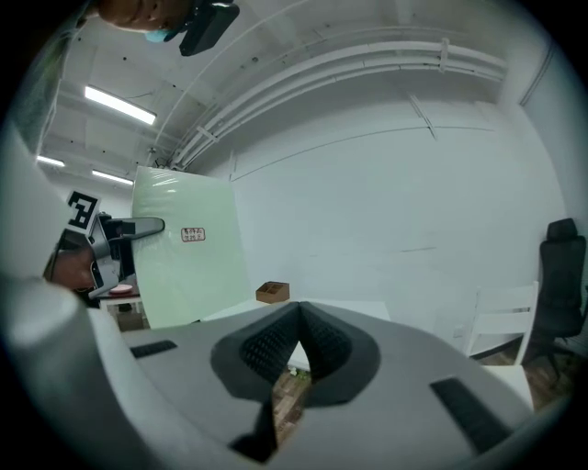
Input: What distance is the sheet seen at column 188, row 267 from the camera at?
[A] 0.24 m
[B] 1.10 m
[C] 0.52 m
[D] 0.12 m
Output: [A] 0.24 m
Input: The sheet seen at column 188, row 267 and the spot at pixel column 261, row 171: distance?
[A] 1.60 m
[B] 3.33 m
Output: [A] 1.60 m
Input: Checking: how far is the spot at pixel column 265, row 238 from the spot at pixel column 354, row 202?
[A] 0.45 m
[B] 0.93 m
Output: [B] 0.93 m
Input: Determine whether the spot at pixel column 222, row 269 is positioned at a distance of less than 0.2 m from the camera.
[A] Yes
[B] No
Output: [B] No
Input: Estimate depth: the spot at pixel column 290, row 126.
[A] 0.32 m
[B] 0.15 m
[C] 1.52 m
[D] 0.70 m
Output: [C] 1.52 m
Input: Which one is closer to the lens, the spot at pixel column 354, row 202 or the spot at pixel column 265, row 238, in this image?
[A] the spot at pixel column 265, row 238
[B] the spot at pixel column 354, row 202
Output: [B] the spot at pixel column 354, row 202
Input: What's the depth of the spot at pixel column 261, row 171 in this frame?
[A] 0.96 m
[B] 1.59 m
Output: [B] 1.59 m
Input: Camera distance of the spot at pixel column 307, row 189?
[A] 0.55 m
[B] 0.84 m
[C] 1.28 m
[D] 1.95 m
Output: [C] 1.28 m
